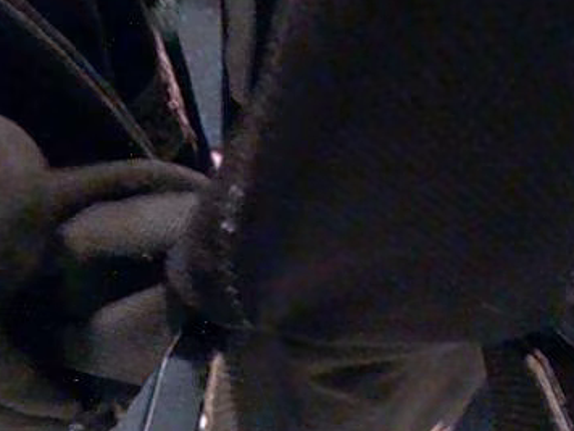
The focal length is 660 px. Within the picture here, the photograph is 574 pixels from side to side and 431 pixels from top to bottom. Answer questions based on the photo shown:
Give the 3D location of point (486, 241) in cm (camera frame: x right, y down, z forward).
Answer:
(2.2, 0.3, 7.2)

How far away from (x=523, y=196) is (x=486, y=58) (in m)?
0.016

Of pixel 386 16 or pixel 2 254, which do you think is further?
pixel 2 254

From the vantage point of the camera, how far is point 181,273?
0.290 ft

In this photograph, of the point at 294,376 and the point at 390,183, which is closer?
the point at 390,183

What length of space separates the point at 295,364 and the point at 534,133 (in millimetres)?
52

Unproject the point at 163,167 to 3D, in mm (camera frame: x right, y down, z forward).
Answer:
(-22, -9, 116)

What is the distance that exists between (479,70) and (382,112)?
0.40 inches

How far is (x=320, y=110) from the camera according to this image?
6.7cm

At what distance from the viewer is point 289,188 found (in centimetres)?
7.3

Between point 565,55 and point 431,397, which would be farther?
point 431,397

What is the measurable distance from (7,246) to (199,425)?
1.50 inches

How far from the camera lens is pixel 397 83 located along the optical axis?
0.064 meters

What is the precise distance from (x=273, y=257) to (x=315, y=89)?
0.022 meters

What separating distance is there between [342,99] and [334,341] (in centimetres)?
3.5

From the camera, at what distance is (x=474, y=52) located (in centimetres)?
6.2

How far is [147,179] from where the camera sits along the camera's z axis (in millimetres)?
113

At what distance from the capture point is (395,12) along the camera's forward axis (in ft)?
0.201

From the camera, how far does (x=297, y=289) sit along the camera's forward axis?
0.081 m

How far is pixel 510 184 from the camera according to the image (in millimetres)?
68

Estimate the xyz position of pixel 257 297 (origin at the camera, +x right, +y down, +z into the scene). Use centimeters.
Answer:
(-0.4, 1.1, 8.4)
